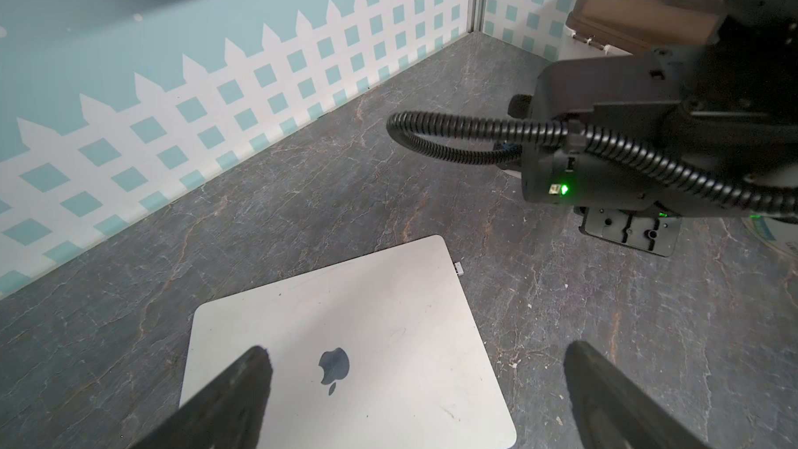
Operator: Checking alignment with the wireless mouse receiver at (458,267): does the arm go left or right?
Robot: right
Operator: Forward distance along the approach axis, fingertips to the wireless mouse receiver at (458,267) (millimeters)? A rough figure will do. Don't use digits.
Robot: two hundred twenty-eight millimetres
